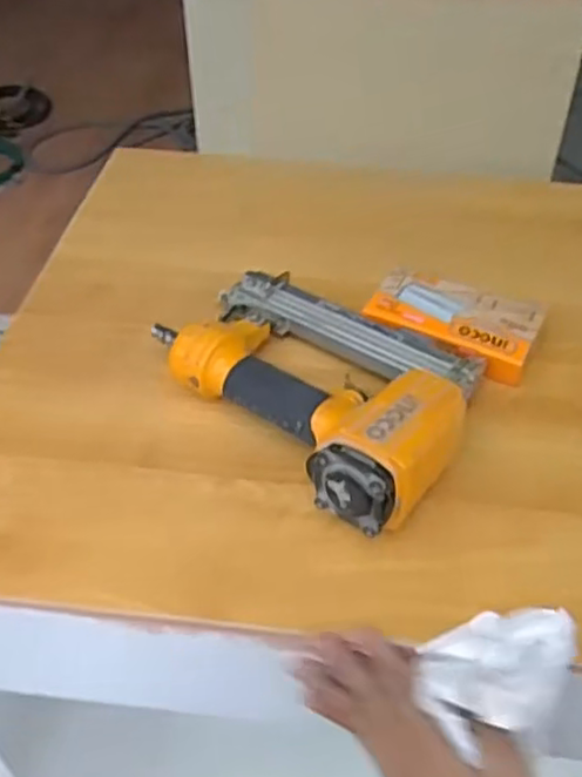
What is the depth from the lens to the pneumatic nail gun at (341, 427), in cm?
53.6
